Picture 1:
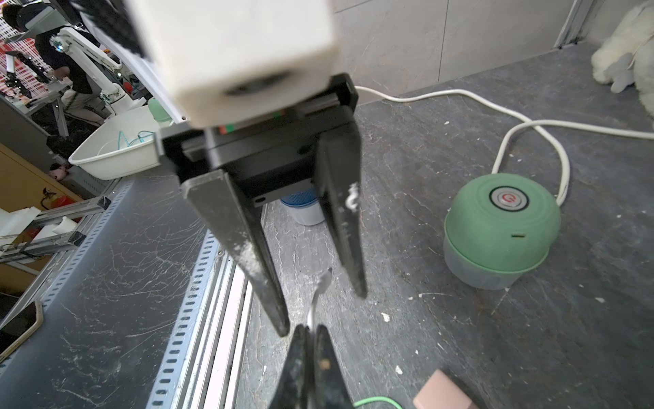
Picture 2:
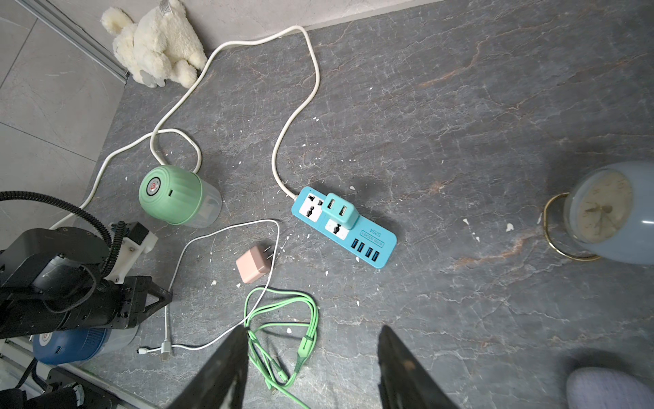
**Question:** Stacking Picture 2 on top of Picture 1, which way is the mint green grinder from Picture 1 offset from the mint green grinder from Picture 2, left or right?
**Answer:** right

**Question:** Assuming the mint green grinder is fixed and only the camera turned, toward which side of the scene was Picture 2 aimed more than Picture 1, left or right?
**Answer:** right

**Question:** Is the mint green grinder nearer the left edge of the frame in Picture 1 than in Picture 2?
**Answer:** no

